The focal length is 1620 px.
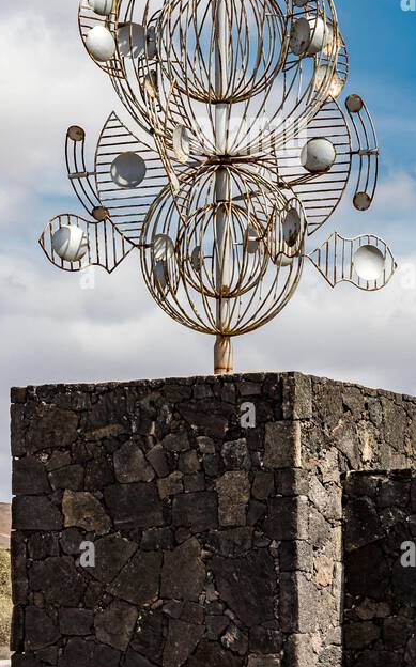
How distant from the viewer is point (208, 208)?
14.4m

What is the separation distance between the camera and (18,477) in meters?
12.5

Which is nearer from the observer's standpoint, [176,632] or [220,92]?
[176,632]

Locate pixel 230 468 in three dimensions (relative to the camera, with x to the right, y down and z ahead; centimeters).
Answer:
(16, 97, 1177)

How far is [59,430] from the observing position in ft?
40.4

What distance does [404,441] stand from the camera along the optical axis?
1352 centimetres

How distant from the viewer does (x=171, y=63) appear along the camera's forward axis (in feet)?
47.0

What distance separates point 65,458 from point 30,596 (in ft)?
3.53

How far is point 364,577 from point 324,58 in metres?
4.67

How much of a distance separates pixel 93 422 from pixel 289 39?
13.7ft

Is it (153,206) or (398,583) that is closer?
(398,583)

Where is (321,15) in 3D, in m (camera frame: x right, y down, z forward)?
(1.01, -2.82, 14.21)

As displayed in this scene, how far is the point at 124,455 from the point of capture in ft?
39.8

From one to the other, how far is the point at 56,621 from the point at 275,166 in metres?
4.52

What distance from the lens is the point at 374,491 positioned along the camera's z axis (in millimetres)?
12410

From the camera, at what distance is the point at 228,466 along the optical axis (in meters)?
11.8

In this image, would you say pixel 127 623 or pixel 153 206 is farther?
pixel 153 206

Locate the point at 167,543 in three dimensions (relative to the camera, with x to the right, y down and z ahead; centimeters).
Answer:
(-29, 152, 1194)

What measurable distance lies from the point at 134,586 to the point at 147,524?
0.46m

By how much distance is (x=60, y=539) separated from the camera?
1227 centimetres

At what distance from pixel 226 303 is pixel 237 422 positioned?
105 inches
